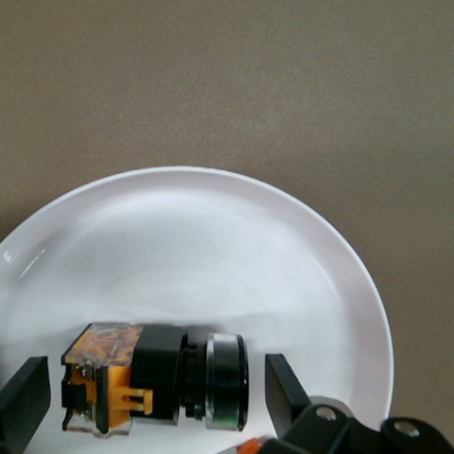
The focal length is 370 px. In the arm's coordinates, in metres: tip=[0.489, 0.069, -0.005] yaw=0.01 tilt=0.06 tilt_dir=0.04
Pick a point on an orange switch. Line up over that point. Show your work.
Orange switch: at (151, 377)
Going straight down, the gripper lands at: (156, 361)
Gap right in the picture: about -0.002 m
Gap up in the picture: about 0.010 m, after correcting for the viewing angle (in raw pixels, the point is below the landing spot)
Picture right, in the arm's axes = (cos(yaw), sin(yaw)) = (cos(0.01), sin(0.01)) = (1.000, 0.010)
Picture up, in the arm's axes = (-sin(yaw), cos(yaw)) = (-0.010, 1.000)
Move = gap right * picture right + gap up * picture up = -0.002 * (1.000, 0.010) + 0.010 * (-0.010, 1.000) = (-0.002, 0.010) m
Goal = tip + move = (0.489, 0.069) + (-0.002, 0.010) = (0.487, 0.079) m
Length of the move = sqrt((-0.002)^2 + 0.010^2) = 0.010 m
Lined up before moving (within 0.02 m)? 0.010 < 0.02, so yes
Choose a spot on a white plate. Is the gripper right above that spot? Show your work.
White plate: at (159, 246)
Going straight down, the gripper lands at: (156, 361)
Gap right in the picture: about 0.002 m
Gap up in the picture: about 0.052 m
Picture right, in the arm's axes = (cos(yaw), sin(yaw)) = (cos(0.01), sin(0.01)) = (1.000, 0.010)
Picture up, in the arm's axes = (-sin(yaw), cos(yaw)) = (-0.010, 1.000)
Move = gap right * picture right + gap up * picture up = 0.002 * (1.000, 0.010) + 0.052 * (-0.010, 1.000) = (0.001, 0.052) m
Goal = tip + move = (0.489, 0.069) + (0.001, 0.052) = (0.490, 0.121) m
Length of the move = sqrt(0.001^2 + 0.052^2) = 0.052 m
Lined up (within 0.02 m)? 0.052 >= 0.02, so no
